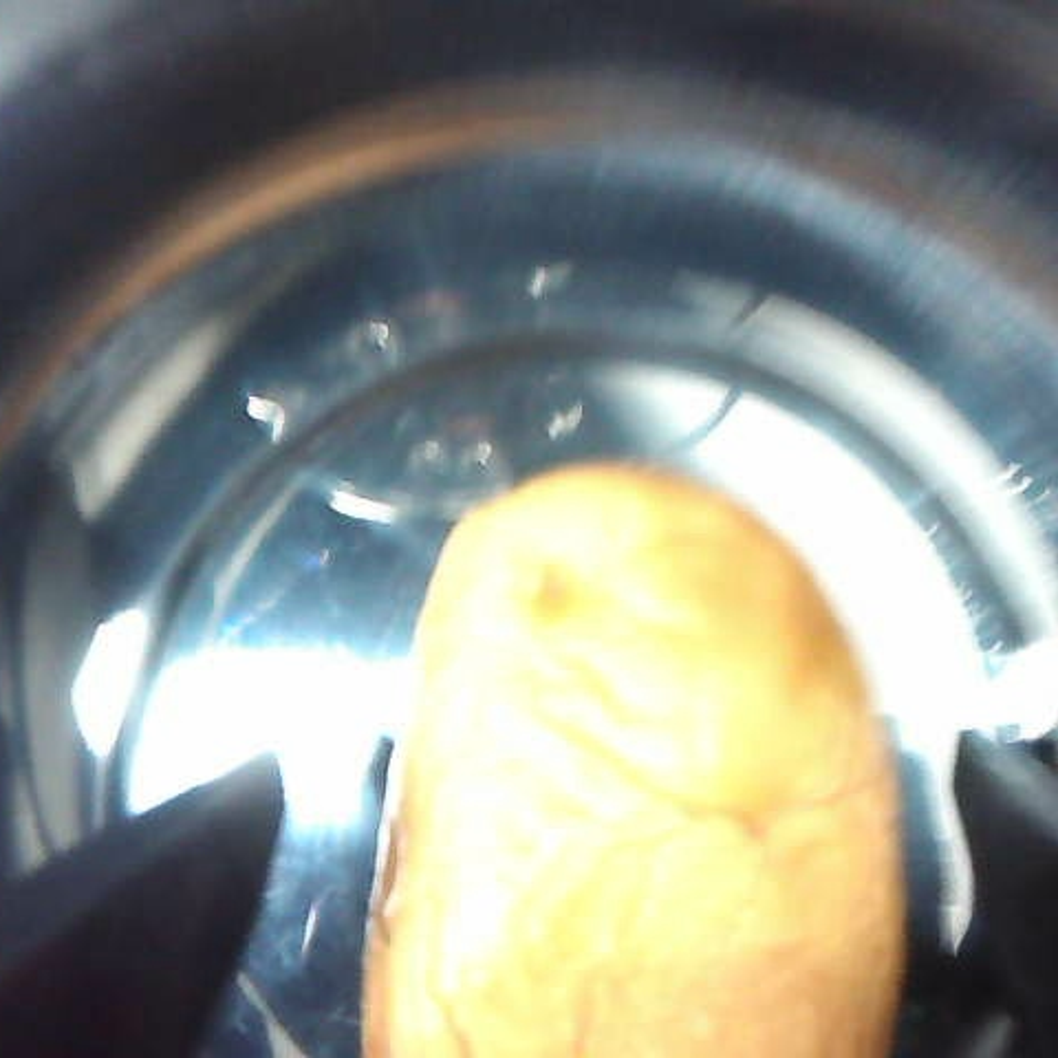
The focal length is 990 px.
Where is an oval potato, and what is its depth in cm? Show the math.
Pixel: (635, 796)
Opposite edges: (397, 760), (889, 760)
Apparent size = 889 − 397 = 492 px
True size ≈ 4.8 cm
Depth = focal length × true size ÷ apparent size = 990 × 4.8 ÷ 492 = 9.7 cm
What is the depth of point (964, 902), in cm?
13.6
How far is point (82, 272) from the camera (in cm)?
11.6
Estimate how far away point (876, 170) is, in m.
0.121
